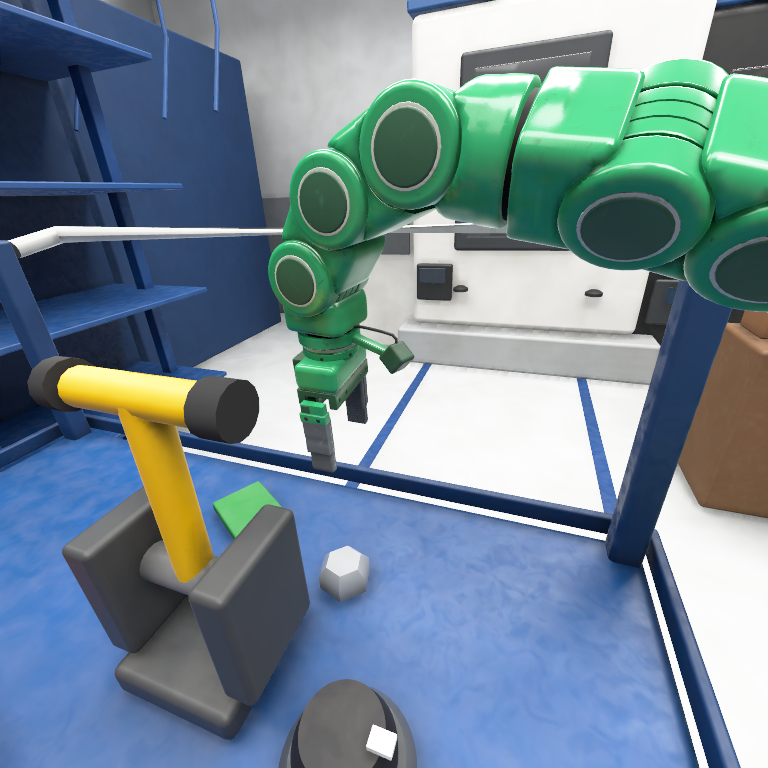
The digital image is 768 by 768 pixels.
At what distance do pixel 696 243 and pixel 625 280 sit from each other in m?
3.099

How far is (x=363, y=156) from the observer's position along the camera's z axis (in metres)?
0.288

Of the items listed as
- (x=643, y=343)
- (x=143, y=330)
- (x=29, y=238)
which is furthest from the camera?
(x=143, y=330)

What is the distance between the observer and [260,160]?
4.518 m

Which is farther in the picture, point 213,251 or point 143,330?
point 213,251

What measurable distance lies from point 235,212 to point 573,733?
4416mm

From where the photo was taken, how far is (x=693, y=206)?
0.211m

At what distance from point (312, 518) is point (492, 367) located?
282.5 cm

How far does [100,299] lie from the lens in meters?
2.326

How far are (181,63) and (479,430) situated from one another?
12.211 ft

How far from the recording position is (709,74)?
0.224m

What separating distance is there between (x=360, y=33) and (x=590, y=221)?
4.715 metres

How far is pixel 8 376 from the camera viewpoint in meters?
2.270

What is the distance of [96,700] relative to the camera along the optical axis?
0.440 metres

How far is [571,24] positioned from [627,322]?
1933 millimetres

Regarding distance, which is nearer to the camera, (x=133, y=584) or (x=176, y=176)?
(x=133, y=584)

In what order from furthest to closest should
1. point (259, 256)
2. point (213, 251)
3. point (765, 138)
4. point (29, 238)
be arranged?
1. point (259, 256)
2. point (213, 251)
3. point (29, 238)
4. point (765, 138)

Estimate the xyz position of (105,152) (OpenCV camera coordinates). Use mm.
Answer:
(-1583, -1316, 2220)

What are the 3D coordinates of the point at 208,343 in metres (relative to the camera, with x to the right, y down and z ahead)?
(-1.694, -0.391, 3.768)

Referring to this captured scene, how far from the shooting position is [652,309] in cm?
287.5

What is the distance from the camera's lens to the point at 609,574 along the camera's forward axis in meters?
0.557

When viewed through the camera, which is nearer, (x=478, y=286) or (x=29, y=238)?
(x=29, y=238)

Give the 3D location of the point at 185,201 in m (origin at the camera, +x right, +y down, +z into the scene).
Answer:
(-1.699, -1.562, 3.342)
